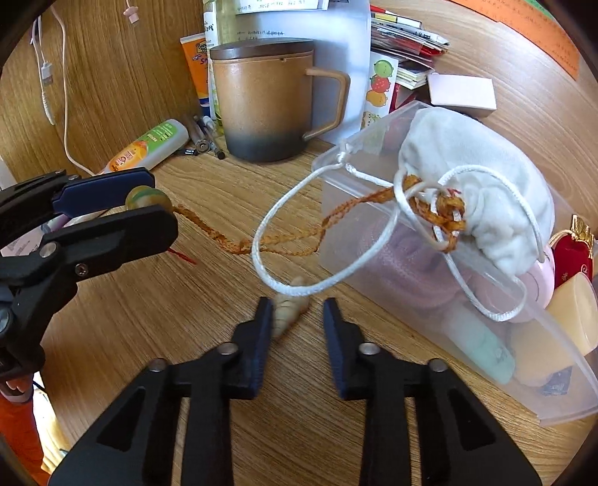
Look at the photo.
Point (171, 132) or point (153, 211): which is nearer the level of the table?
point (171, 132)
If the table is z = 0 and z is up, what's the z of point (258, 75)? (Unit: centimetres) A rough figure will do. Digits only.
9
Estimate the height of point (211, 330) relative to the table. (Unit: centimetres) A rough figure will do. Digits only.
0
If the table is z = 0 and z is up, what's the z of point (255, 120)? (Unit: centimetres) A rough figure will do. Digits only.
5
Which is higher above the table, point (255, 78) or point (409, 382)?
point (255, 78)
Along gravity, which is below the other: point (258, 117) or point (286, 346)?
point (286, 346)
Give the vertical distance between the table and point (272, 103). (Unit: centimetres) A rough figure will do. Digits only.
6
